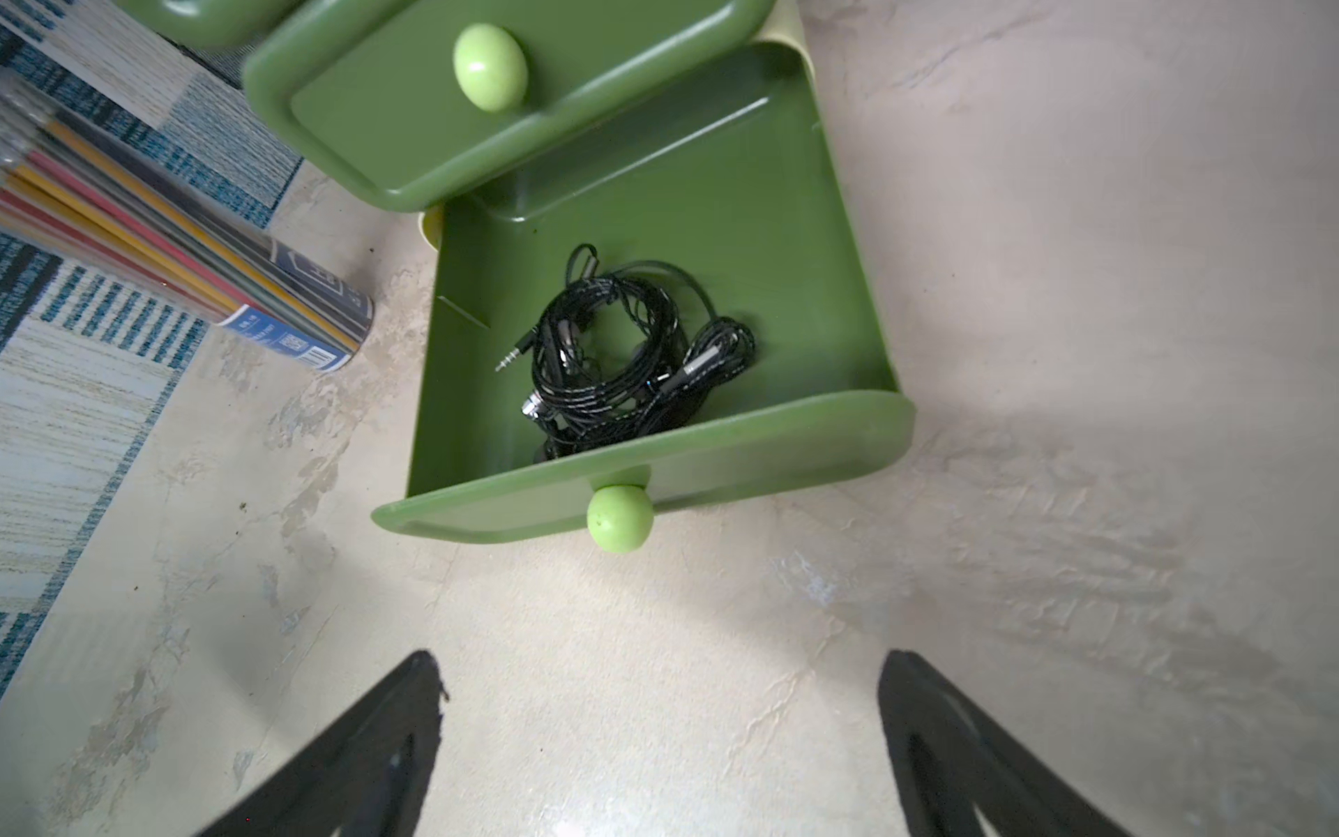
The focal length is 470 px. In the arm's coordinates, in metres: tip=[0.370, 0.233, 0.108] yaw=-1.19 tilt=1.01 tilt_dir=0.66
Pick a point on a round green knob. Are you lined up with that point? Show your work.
Round green knob: pixel (490, 71)
Going straight down, the gripper lands at: (766, 683)
Offset right in the image ≈ -0.051 m
Offset up in the image ≈ 0.178 m
Image right, in the arm's axes = (cos(yaw), sin(yaw)) = (cos(-1.19), sin(-1.19)) = (0.372, -0.928)
Image up, in the arm's axes = (-sin(yaw), cos(yaw)) = (0.928, 0.372)
Move = offset right × image right + offset up × image up = -0.051 × (0.372, -0.928) + 0.178 × (0.928, 0.372) = (0.146, 0.114) m
Goal = tip + move = (0.370, 0.233) + (0.146, 0.114) = (0.516, 0.347) m
Distance to move = √(0.146² + 0.114²) = 0.185 m
Lined up (within 0.02 m)? 0.185 ≥ 0.02, so no
